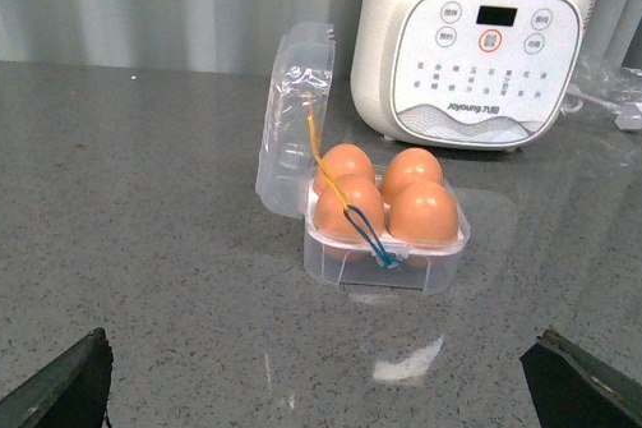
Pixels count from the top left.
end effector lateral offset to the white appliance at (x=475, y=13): right 15.9 centimeters
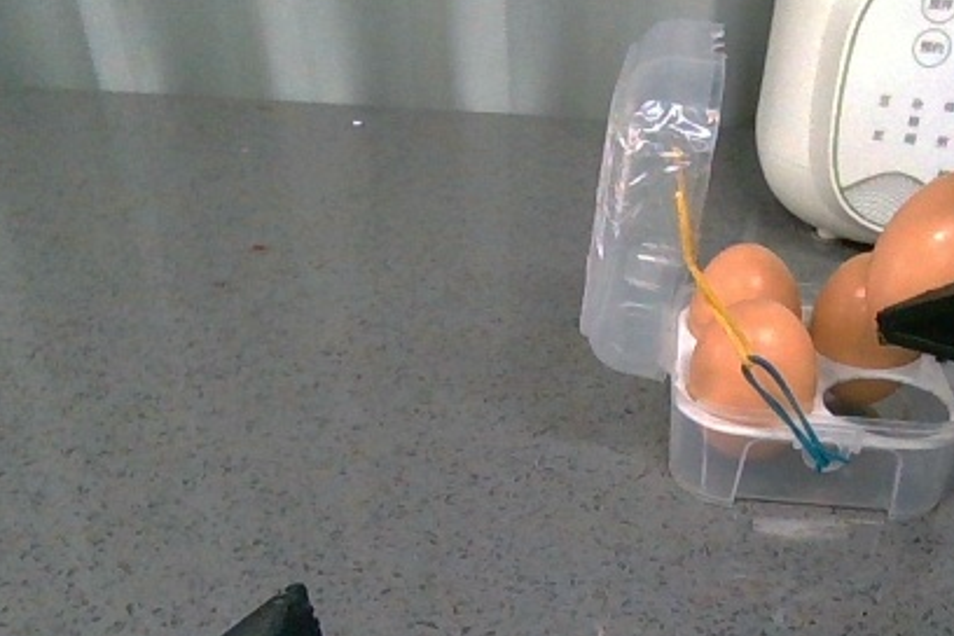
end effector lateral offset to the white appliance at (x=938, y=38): right 14.1 centimeters
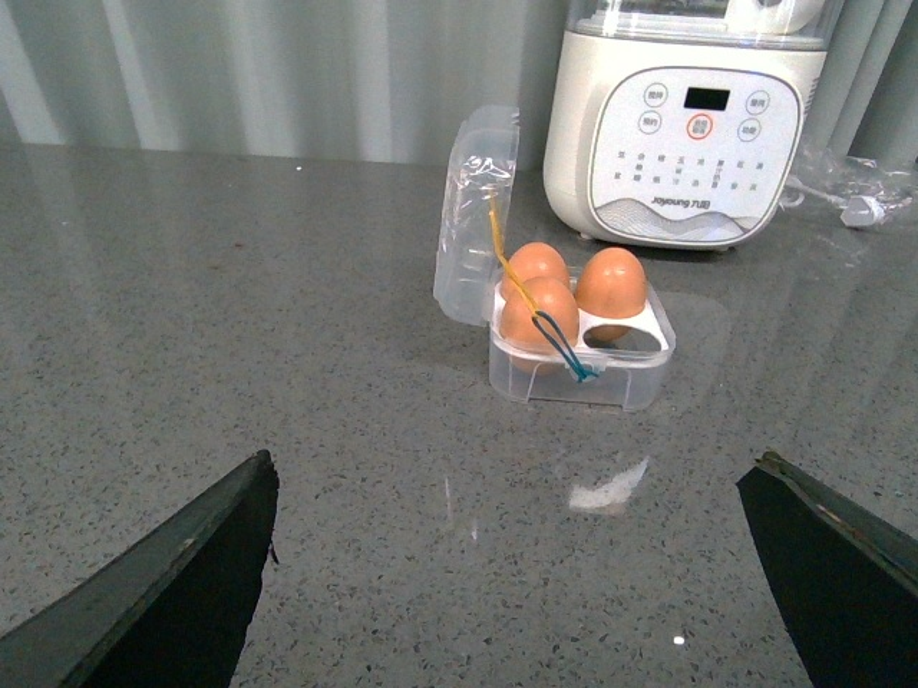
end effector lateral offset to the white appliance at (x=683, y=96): right 15.7 centimeters
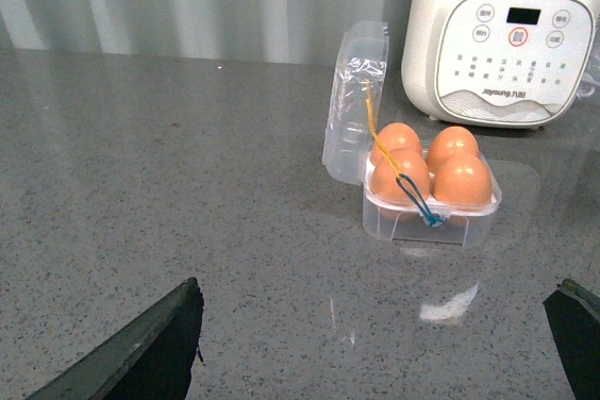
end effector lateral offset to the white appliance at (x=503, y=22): right 15.8 centimeters
